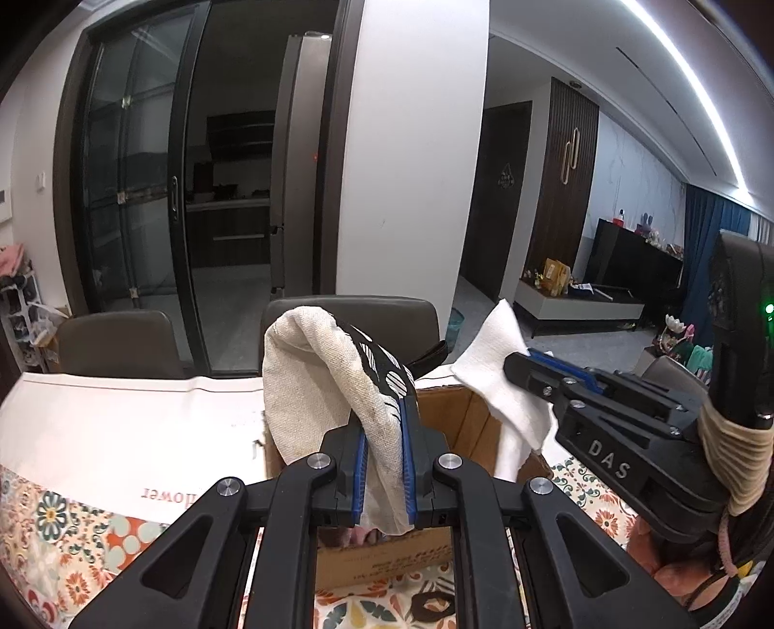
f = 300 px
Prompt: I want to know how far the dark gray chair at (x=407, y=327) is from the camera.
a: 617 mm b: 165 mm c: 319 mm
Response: a

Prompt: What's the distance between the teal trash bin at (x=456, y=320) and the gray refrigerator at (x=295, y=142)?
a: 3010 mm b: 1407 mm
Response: b

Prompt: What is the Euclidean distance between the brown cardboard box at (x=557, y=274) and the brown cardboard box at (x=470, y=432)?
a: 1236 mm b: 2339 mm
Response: b

